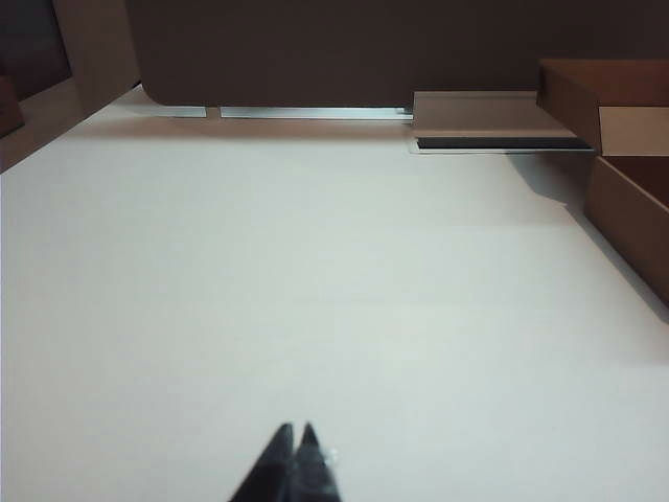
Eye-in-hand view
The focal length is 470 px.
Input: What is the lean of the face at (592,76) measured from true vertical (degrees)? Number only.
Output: 10
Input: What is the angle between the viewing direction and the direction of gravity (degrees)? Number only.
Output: 58
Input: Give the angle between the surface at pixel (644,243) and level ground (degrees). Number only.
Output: 88
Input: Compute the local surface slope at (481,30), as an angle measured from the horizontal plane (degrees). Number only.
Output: 87
